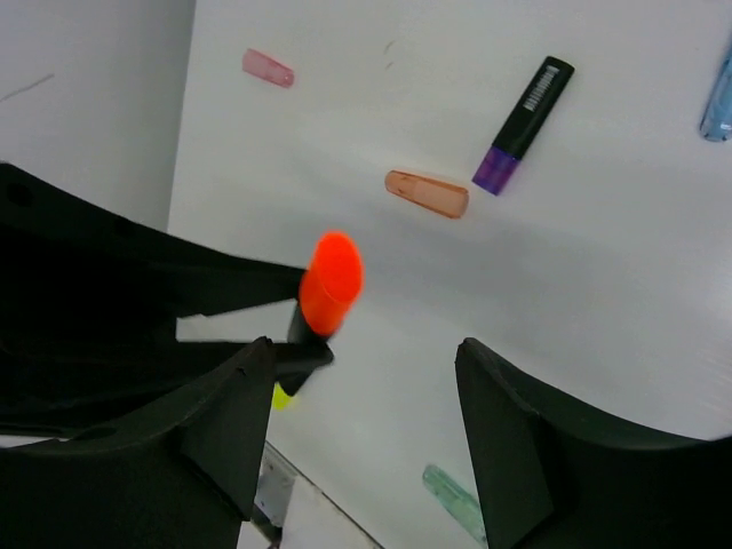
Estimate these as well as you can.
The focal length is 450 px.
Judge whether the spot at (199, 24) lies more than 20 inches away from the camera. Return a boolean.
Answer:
True
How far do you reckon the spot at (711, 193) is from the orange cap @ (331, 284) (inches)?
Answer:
10.6 inches
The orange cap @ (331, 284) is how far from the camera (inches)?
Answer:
5.8 inches
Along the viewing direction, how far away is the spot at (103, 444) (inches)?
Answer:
2.5 inches
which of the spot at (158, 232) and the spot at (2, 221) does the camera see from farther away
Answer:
The spot at (158, 232)
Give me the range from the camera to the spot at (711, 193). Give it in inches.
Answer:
11.1 inches
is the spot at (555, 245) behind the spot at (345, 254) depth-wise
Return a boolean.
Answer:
True
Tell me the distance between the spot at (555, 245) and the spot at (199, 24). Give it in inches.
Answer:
21.9 inches
